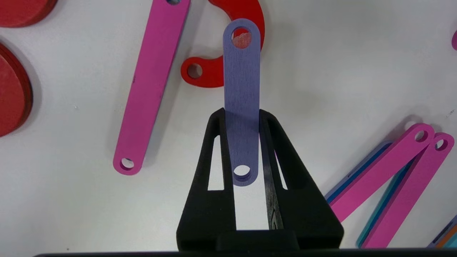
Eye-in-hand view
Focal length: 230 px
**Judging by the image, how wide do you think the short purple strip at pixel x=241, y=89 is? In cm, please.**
~1.8 cm.

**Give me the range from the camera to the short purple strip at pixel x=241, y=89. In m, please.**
~0.118 m.

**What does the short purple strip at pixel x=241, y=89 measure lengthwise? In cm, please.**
~8.9 cm.

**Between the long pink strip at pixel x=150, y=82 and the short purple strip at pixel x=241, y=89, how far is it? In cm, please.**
~6.3 cm.

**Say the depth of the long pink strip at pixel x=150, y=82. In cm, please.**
~14.6 cm.

